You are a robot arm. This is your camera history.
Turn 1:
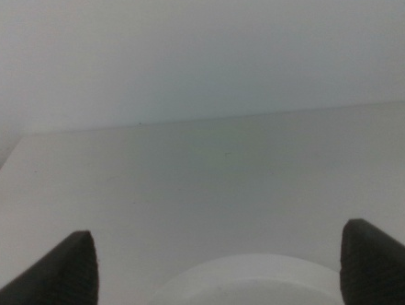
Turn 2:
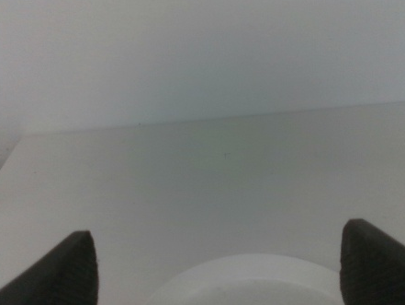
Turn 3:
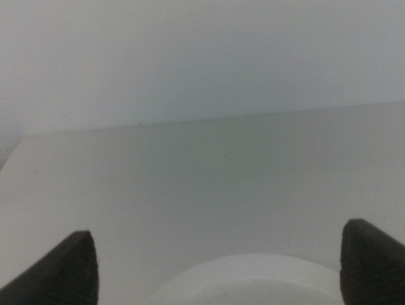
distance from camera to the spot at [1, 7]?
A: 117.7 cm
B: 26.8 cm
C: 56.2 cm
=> C
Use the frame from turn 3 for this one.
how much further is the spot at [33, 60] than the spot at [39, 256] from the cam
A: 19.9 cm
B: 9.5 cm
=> A
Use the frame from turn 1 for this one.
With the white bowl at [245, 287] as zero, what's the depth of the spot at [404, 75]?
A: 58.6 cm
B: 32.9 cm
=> B
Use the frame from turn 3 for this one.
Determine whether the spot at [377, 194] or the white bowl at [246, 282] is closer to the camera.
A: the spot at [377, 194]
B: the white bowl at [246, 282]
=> B
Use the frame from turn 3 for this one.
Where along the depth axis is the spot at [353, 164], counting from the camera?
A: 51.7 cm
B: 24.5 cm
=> A
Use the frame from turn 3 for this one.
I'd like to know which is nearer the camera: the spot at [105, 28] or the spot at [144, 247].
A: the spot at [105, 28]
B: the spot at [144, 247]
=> B
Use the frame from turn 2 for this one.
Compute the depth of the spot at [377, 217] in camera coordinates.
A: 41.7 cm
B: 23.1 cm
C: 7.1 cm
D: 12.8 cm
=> A
